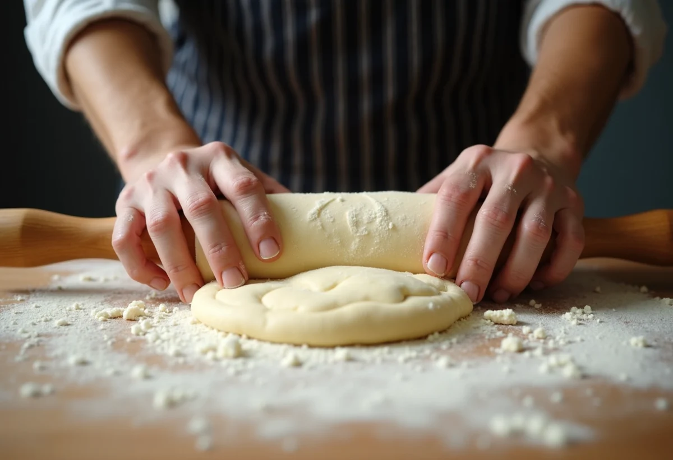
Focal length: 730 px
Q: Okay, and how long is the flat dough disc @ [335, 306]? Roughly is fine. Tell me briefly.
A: Around 7 inches long.
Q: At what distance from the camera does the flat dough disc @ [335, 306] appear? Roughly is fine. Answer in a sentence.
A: It's about 18 inches away.
